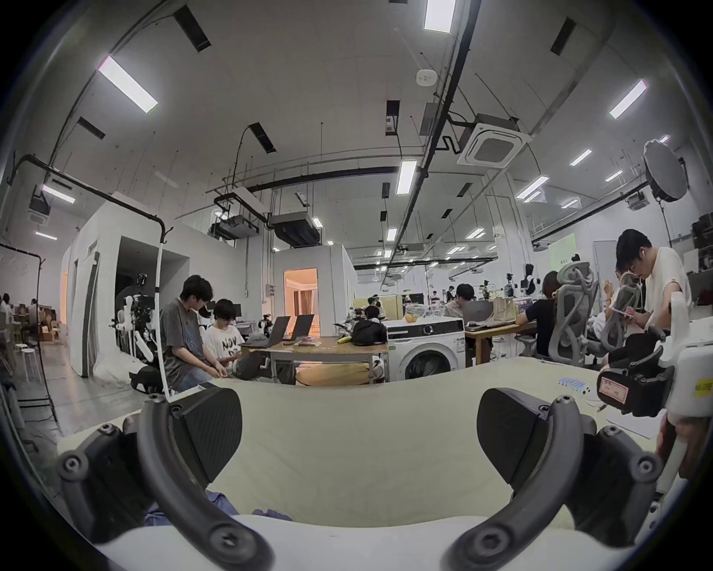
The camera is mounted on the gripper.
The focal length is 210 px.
- What's the distance between the spot at (254, 265) and the spot at (444, 366) (m)? Number only.
= 5.58
- Estimate the camera's range to the spot at (254, 265). [m] Number only.
= 5.55
- What's the distance from my viewpoint to the spot at (298, 247) (m)? Number only.
= 6.20
